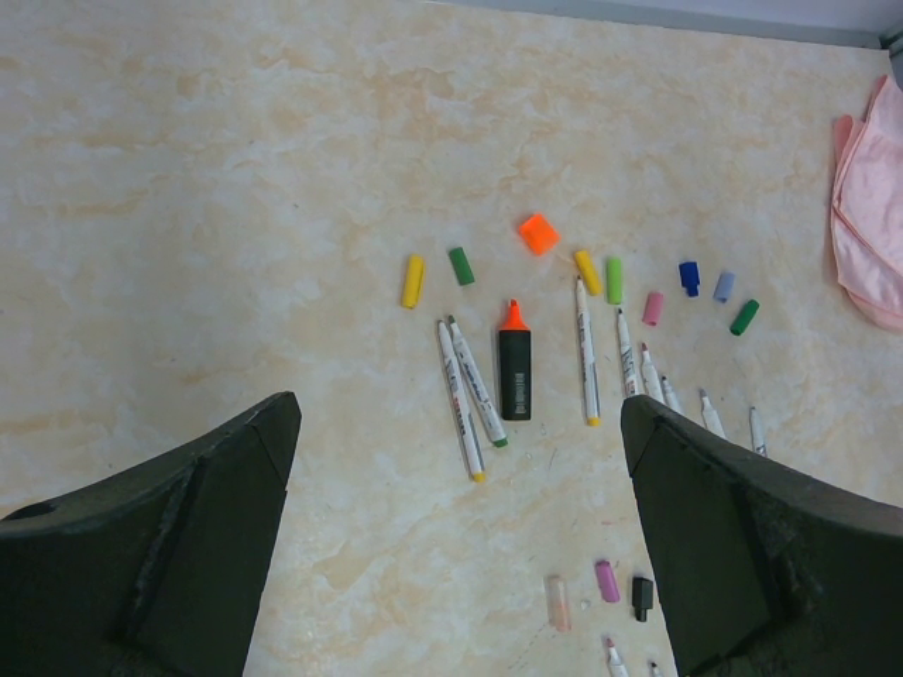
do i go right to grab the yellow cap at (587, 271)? Yes
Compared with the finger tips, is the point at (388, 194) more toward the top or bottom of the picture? Top
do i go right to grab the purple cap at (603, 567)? Yes
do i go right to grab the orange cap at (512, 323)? Yes
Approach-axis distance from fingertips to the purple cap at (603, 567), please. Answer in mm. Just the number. 67
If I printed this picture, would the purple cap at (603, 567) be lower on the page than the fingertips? Yes
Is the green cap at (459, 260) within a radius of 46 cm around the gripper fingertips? Yes
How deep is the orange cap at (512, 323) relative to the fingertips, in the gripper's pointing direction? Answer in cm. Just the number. 22.1
